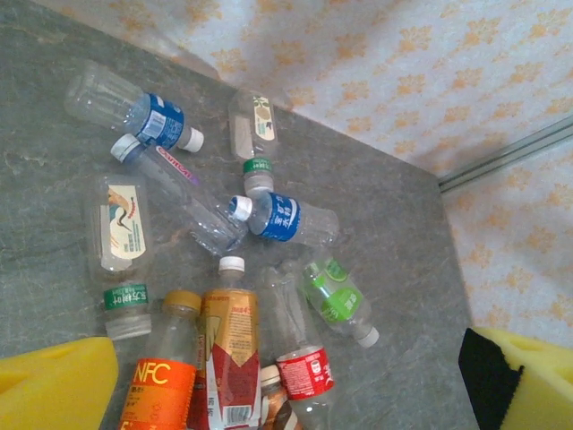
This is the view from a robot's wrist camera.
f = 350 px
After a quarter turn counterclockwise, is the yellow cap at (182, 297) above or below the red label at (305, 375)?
below
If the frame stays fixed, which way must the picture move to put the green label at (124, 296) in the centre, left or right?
right
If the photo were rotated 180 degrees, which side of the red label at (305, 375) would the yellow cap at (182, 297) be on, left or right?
right
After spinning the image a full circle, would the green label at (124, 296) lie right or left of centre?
left
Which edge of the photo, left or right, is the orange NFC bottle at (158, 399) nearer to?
left
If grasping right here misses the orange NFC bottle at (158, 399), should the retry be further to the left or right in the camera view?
left
